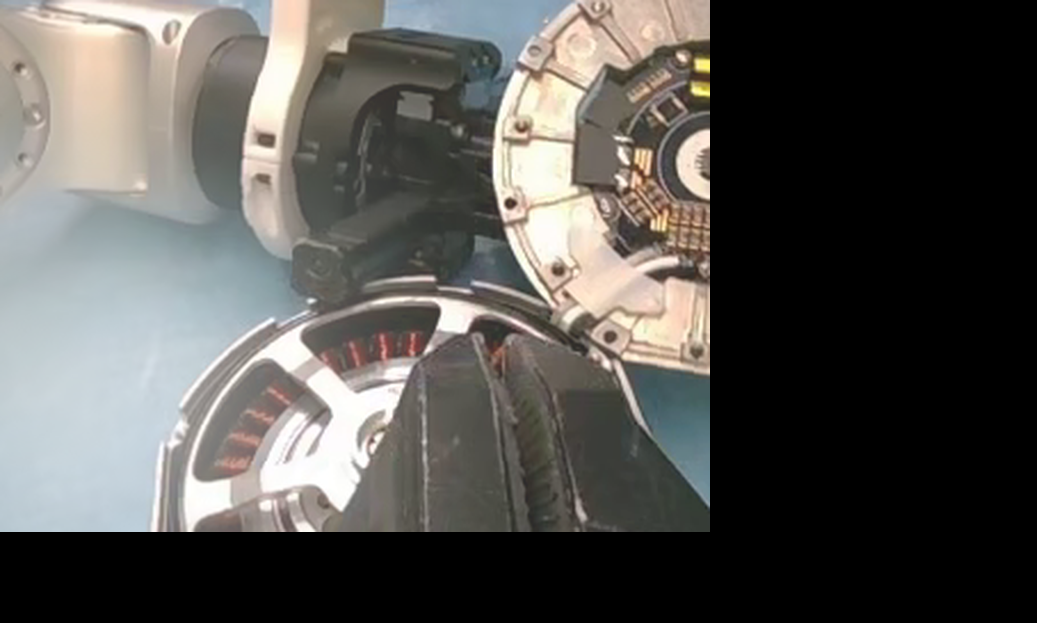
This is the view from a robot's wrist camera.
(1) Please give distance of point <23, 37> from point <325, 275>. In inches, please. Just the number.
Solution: 4.1
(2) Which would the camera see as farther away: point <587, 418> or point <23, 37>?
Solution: point <23, 37>
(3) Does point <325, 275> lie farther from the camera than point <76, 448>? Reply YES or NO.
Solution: NO
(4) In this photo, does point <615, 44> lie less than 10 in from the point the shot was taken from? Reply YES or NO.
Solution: YES
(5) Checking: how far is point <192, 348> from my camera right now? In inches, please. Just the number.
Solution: 9.3
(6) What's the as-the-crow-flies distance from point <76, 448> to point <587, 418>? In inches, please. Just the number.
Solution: 6.7
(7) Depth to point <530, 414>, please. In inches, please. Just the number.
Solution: 3.2
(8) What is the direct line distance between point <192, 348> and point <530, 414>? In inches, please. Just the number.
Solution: 6.6
